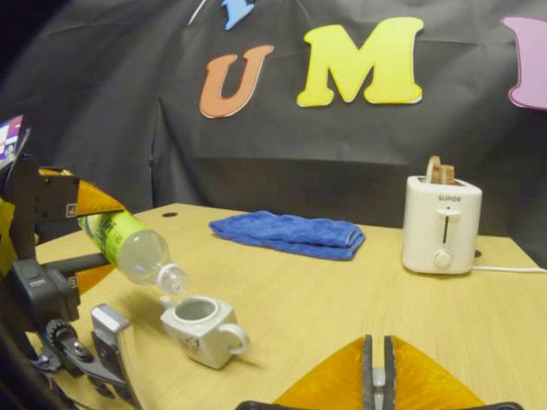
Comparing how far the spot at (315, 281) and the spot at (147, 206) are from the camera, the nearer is the spot at (315, 281).
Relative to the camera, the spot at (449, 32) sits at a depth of 45 cm.
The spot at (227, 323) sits 24 cm from the camera.
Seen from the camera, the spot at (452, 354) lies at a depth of 19 cm.
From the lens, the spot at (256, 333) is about 29 cm away.
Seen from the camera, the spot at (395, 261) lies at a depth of 47 cm.
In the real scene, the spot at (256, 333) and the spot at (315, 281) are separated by 16 cm, point to point.
